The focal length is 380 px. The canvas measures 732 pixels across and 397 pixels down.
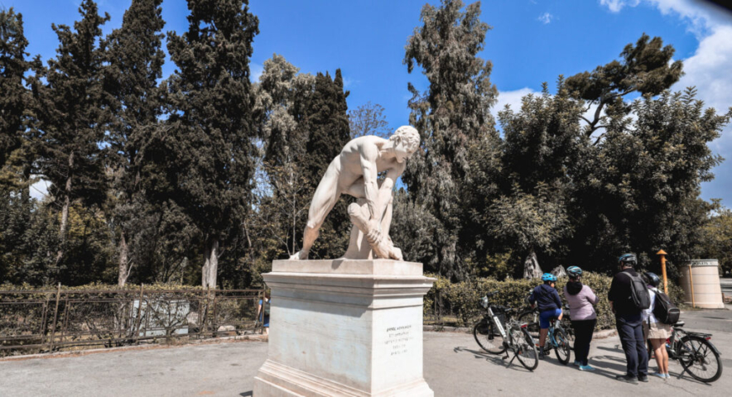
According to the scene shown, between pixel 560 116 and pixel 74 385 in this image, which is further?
pixel 560 116

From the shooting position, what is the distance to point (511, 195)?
46.5 feet

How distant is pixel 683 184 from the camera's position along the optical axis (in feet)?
42.6

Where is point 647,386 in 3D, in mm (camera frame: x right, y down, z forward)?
(3745, 2502, 5105)

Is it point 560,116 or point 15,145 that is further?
point 15,145

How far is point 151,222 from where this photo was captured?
2192cm

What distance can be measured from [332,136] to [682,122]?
1463 cm

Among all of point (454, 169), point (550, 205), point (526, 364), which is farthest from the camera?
point (454, 169)

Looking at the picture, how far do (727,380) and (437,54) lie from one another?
16295mm

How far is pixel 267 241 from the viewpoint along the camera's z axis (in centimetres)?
1784

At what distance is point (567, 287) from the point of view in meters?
6.33

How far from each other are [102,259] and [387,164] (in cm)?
2430

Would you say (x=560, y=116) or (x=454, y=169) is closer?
(x=560, y=116)

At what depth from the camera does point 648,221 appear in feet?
44.4

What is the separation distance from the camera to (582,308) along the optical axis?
240 inches

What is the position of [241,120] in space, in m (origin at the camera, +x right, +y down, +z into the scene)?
(-6.09, -3.82, 18.78)

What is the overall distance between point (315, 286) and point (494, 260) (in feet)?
57.6

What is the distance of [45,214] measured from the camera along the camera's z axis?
18.2m

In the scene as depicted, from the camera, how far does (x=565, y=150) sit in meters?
13.9

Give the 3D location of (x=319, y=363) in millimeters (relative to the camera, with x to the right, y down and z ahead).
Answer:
(-427, 1509, 3512)

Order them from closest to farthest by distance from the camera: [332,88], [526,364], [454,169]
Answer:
[526,364] < [454,169] < [332,88]

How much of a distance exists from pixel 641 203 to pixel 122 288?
15.8m

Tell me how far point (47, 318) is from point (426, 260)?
1404cm
